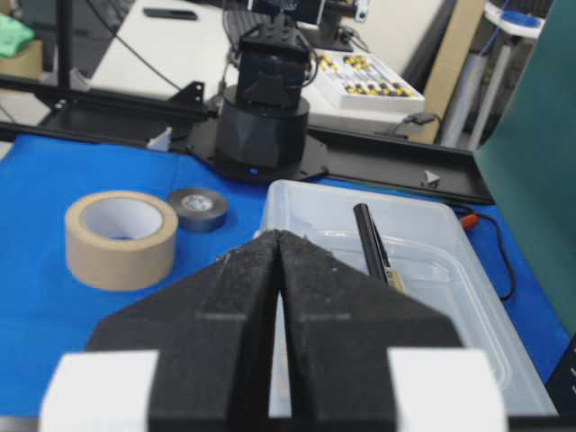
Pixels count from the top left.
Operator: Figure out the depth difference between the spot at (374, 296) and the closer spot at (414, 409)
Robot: approximately 27 mm
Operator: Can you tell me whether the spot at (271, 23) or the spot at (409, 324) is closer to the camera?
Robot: the spot at (409, 324)
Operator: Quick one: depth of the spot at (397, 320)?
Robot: approximately 87 mm
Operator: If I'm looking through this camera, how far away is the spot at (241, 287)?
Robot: approximately 97 mm
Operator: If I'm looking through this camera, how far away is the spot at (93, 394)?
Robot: approximately 71 mm
